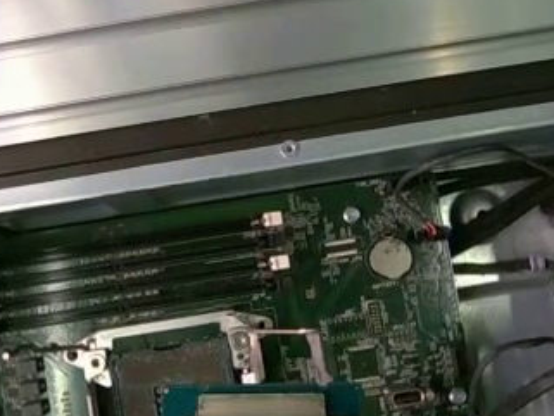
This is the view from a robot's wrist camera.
**Estimate the camera's range to pixel column 444, row 213.**
About 36.0 cm.

**Work out how far pixel column 306, row 283 is from the camera's viewpoint.**
About 33.7 cm.

**how far between pixel column 420, row 85 and pixel column 337, row 123**
About 2.6 cm.

**Need depth of pixel column 337, row 123 from the camera.**
About 19.3 cm.

